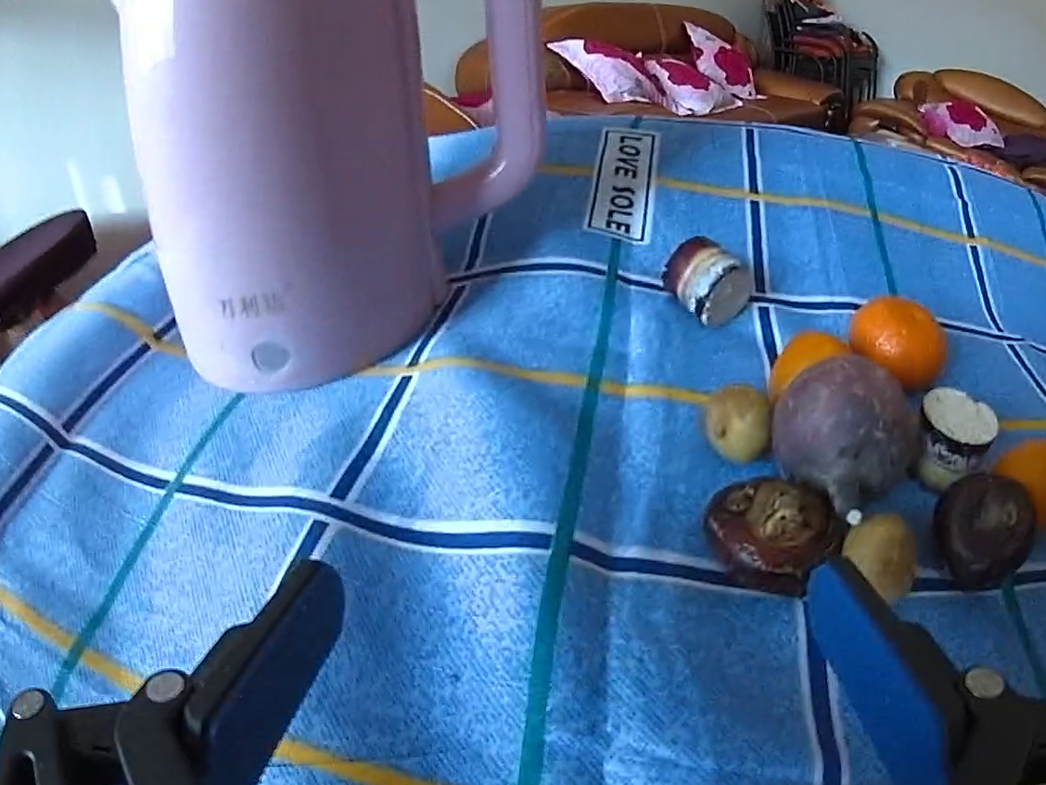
<question>Towing the purple fruit at (x=846, y=427) and the small can at (x=707, y=276) away from the lens together, is the small can at (x=707, y=276) the trailing one?</question>
<answer>no</answer>
<question>If you ran a tape measure from the lens to each object, which of the purple fruit at (x=846, y=427) or the small can at (x=707, y=276) would give the larger reading?</question>
<answer>the small can</answer>
<question>If the photo were flipped horizontally, which side would the small can at (x=707, y=276) be on, right or left?</question>
<answer>left</answer>
